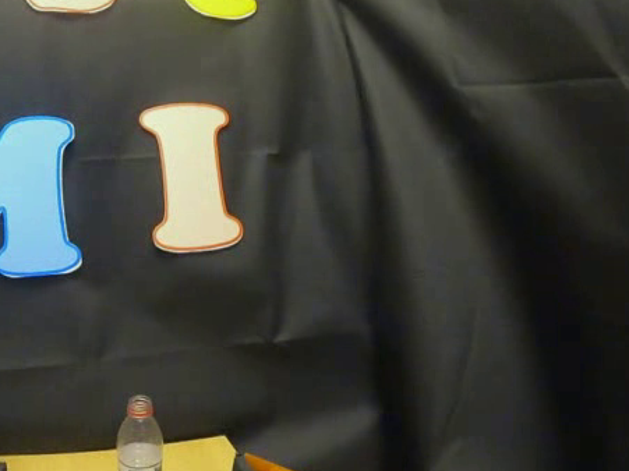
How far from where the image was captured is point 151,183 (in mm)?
726

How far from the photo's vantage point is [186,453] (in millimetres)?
651

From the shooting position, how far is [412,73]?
0.823 metres

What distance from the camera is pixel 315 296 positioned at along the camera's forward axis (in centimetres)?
85.1

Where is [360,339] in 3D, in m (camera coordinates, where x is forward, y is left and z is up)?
(0.871, -0.101, -0.223)

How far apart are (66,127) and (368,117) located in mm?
573

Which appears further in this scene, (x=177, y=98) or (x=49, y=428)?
(x=177, y=98)

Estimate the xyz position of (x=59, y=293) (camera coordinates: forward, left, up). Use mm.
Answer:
(629, 407, -105)

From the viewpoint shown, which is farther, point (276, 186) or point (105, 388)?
point (276, 186)

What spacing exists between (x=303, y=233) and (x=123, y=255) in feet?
1.114

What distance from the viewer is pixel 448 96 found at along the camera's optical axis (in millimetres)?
777

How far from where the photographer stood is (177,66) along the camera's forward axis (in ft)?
2.507

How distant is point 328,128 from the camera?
0.885 m

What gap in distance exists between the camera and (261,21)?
34.44 inches

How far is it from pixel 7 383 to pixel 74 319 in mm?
175

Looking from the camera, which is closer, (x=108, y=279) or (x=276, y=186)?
(x=108, y=279)

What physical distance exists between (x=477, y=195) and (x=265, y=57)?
19.88 inches
